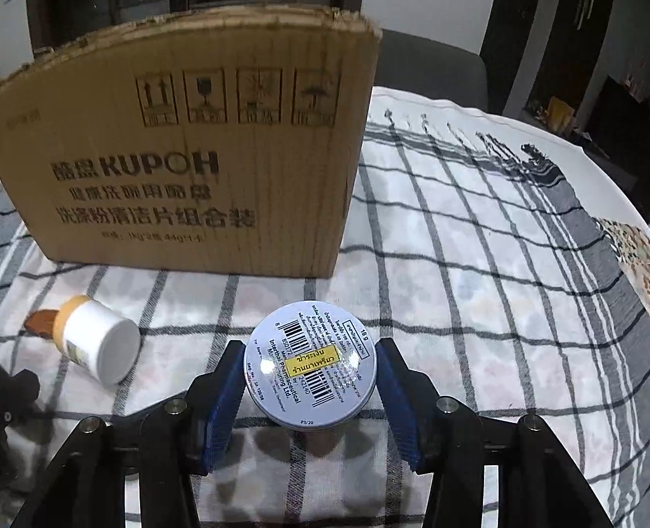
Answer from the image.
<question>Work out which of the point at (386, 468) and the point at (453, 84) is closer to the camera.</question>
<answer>the point at (386, 468)</answer>
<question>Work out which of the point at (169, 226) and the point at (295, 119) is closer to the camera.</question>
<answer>the point at (295, 119)</answer>
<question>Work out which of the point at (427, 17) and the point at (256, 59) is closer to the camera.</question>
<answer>the point at (256, 59)</answer>
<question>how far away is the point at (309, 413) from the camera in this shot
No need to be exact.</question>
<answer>9 centimetres</answer>
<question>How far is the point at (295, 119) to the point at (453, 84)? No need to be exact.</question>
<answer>57 centimetres</answer>
